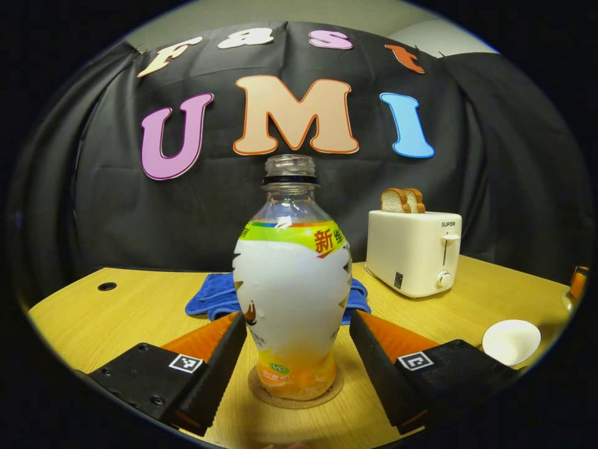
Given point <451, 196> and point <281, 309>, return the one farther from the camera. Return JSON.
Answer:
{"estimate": "point <451, 196>"}
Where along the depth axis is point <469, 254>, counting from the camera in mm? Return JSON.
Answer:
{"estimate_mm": 658}
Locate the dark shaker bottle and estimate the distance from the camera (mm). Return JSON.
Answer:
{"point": null, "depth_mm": null}
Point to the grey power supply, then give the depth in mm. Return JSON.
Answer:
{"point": null, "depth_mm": null}
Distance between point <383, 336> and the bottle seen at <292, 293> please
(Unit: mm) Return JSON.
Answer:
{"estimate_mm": 69}
